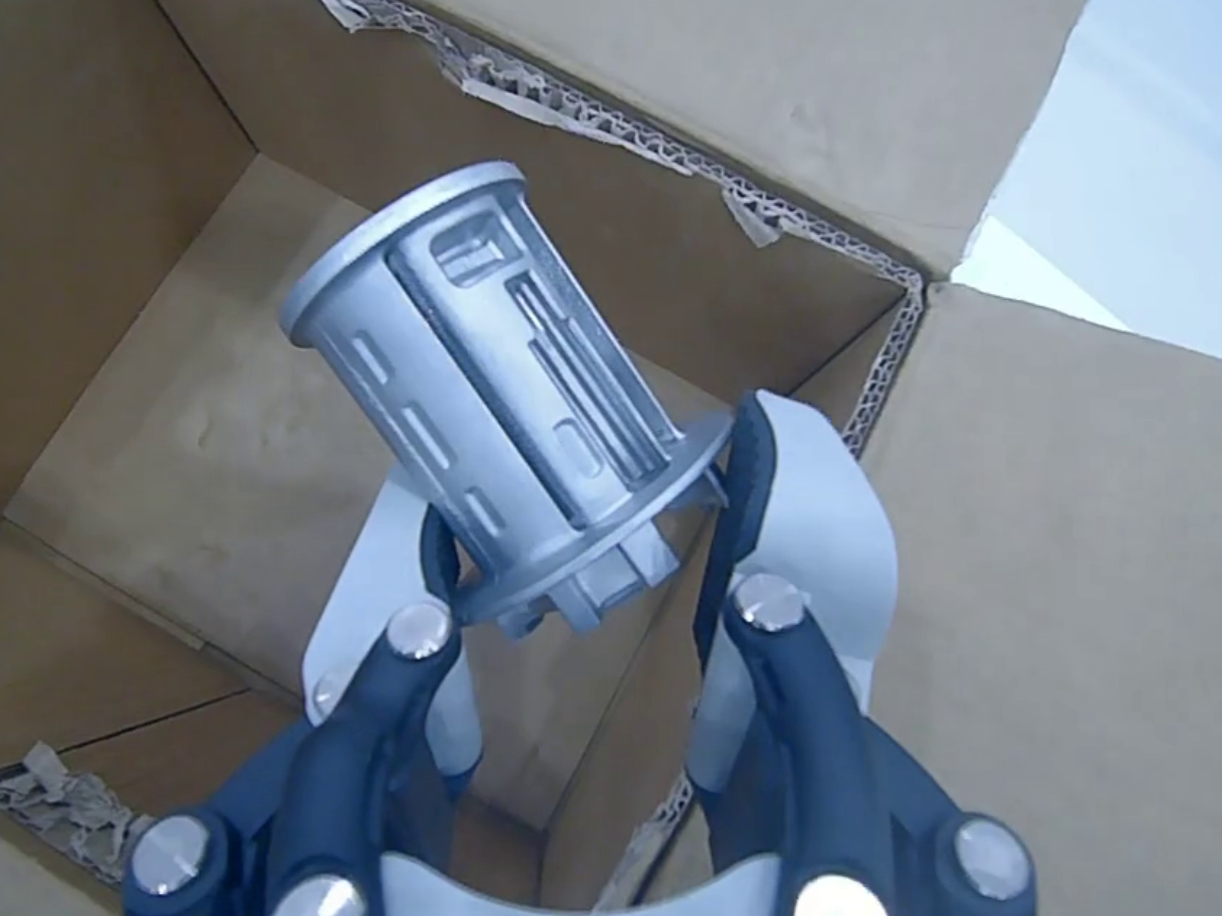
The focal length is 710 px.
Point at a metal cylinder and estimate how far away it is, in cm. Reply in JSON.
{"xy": [448, 312], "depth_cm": 9.5}
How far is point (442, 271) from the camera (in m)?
0.094
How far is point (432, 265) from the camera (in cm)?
9.3
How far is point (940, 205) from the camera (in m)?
0.192
